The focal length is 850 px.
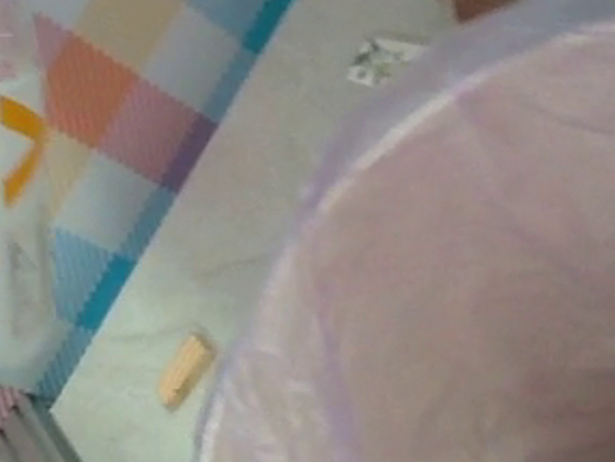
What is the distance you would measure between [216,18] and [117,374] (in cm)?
37.1

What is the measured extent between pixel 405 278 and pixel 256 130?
515 mm

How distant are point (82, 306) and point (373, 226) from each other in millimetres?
665

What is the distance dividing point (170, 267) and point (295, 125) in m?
0.180

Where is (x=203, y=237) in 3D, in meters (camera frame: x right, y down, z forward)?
(-0.098, 0.005, 0.787)

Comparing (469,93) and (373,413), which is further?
(373,413)

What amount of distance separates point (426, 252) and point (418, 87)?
62mm

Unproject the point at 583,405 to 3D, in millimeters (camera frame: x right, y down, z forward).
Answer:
(121, 76, 398)

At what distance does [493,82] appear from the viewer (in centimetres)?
25.5

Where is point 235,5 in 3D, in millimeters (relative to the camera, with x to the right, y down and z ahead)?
(-76, -237, 866)

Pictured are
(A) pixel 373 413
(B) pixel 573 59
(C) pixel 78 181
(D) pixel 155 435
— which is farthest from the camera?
(C) pixel 78 181

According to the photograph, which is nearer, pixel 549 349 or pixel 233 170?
pixel 549 349

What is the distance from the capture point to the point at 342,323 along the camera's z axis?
289mm

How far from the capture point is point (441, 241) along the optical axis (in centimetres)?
29.9

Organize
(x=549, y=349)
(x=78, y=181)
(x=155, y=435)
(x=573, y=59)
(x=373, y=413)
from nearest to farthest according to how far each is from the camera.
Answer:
1. (x=573, y=59)
2. (x=373, y=413)
3. (x=549, y=349)
4. (x=155, y=435)
5. (x=78, y=181)

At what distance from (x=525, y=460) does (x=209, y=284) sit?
418mm

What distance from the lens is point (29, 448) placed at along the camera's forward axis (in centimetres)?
83.5

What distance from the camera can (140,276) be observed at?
0.827m

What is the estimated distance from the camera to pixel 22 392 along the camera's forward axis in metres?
0.884

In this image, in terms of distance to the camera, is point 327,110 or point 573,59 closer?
point 573,59

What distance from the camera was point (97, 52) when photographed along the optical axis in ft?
2.595

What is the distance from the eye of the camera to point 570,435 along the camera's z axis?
15.75 inches

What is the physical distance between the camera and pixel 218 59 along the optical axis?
2.884ft
